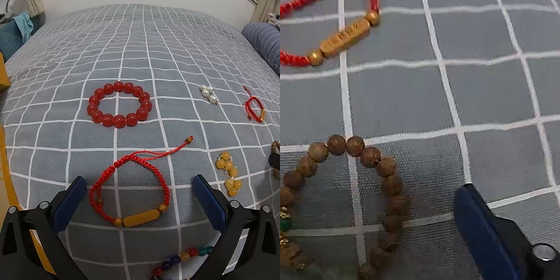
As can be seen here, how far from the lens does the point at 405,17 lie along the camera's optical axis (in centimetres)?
15.8

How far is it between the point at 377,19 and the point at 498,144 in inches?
3.48

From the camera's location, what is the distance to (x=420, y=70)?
14.8 cm

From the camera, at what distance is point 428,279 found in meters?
0.119

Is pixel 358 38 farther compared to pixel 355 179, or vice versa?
pixel 358 38

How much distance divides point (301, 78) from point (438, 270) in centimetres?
10.7

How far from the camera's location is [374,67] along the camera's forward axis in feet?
0.470

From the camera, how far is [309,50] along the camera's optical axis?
5.51 inches

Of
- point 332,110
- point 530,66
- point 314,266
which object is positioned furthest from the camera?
point 530,66

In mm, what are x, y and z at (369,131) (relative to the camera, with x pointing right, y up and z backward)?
(-22, 4, -132)

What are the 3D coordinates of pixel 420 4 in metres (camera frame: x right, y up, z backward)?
(0.002, 0.077, -0.164)

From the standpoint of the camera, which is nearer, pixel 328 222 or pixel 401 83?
pixel 328 222

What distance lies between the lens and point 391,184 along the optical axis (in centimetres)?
12.4

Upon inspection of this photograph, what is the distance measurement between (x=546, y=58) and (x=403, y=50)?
8.7cm

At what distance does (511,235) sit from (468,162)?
0.178 feet

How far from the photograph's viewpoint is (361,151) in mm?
126

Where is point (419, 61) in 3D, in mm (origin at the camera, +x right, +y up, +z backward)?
(0, 39, -149)

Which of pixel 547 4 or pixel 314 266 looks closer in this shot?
pixel 314 266

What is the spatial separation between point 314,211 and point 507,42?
0.441 ft

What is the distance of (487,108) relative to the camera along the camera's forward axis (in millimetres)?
148

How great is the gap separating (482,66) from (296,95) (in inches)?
3.74

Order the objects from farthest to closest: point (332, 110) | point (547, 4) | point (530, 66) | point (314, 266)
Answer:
point (547, 4) > point (530, 66) > point (332, 110) > point (314, 266)

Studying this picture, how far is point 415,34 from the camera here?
15.5cm
